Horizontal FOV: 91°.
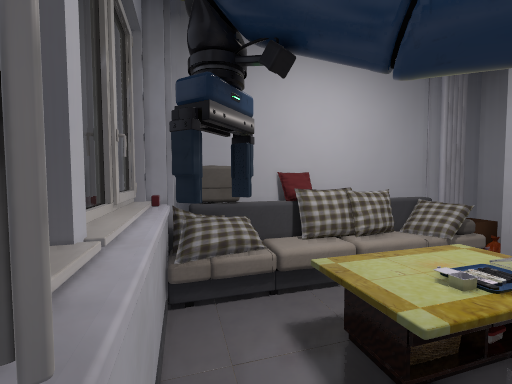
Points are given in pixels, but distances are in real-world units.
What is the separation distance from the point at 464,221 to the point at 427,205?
0.367 meters

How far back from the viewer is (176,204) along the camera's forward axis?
2375 millimetres

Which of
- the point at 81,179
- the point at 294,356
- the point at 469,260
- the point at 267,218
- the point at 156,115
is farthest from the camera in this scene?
the point at 267,218

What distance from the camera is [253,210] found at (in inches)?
94.19

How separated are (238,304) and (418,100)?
10.493 ft

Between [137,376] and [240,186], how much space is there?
66.2 cm

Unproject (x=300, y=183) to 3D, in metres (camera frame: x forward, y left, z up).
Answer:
(2.598, -0.460, 0.088)

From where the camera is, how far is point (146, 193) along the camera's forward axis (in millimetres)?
2148

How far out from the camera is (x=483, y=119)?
3432 mm

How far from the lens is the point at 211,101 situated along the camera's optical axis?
10.00 inches

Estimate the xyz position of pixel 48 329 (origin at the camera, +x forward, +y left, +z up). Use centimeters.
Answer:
(17.5, 14.4, -9.6)

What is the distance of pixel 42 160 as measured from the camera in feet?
0.558

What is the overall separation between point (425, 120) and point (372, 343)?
2.984 meters

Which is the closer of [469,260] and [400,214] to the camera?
[469,260]

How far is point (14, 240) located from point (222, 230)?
183.4 cm

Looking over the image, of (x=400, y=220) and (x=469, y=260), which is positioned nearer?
(x=469, y=260)

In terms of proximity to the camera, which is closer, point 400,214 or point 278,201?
point 278,201

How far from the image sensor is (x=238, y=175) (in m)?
0.350

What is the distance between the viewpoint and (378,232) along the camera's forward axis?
2.568m

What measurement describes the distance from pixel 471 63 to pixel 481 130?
4.469 m

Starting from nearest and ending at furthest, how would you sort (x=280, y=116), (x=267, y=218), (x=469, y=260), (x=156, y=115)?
(x=469, y=260) → (x=156, y=115) → (x=267, y=218) → (x=280, y=116)

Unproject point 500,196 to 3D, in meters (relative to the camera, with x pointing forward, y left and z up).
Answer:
(3.265, -3.177, -0.058)

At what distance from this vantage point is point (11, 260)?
0.163m
